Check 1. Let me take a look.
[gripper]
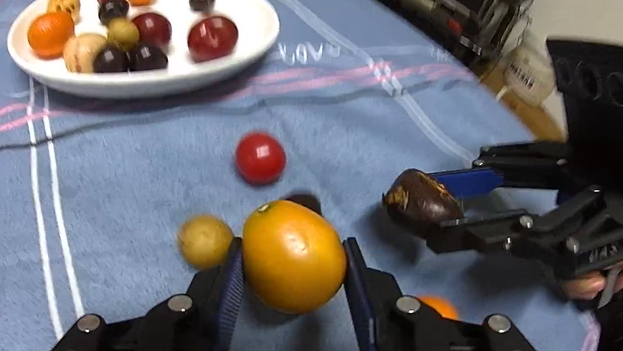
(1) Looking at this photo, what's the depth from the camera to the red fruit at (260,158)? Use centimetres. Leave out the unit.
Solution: 17.1
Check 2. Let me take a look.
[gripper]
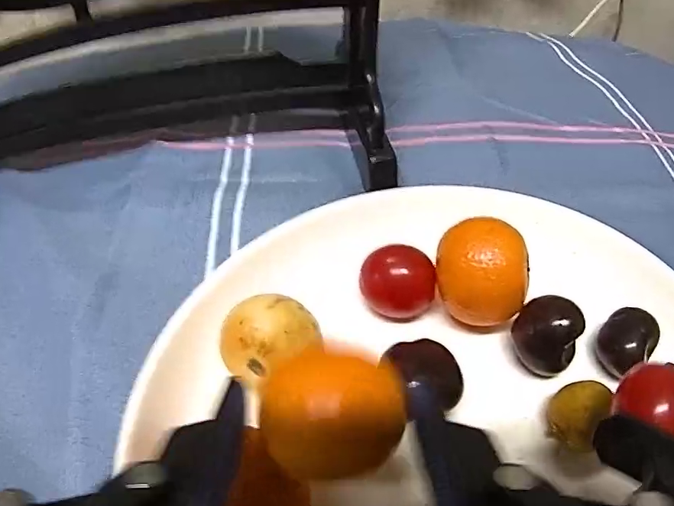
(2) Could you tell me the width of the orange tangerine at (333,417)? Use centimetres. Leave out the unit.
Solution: 3.5
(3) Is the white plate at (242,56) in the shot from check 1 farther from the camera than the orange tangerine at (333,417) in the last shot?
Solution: yes
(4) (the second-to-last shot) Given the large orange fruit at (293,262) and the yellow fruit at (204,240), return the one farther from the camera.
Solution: yellow fruit
